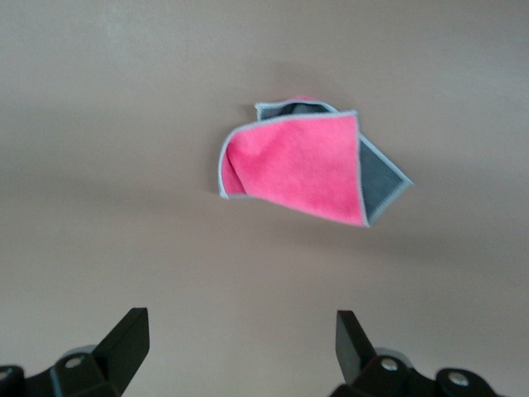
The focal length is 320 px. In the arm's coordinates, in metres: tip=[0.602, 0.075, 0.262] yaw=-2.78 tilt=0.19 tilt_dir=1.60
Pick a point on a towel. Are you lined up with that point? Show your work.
Towel: pixel (310, 165)
Going straight down, the gripper lands at: (268, 189)
Gap right in the image ≈ 0.051 m
Gap up in the image ≈ 0.029 m
Image right, in the arm's axes = (cos(yaw), sin(yaw)) = (cos(-2.78), sin(-2.78)) = (-0.935, -0.354)
Image up, in the arm's axes = (-sin(yaw), cos(yaw)) = (0.354, -0.935)
Move = gap right × image right + gap up × image up = 0.051 × (-0.935, -0.354) + 0.029 × (0.354, -0.935) = (-0.037, -0.045) m
Target = tip + move = (0.602, 0.075) + (-0.037, -0.045) = (0.565, 0.030) m
Distance to move = √((-0.037)² + (-0.045)²) = 0.058 m
Lined up (within 0.02 m)? 0.058 ≥ 0.02, so no
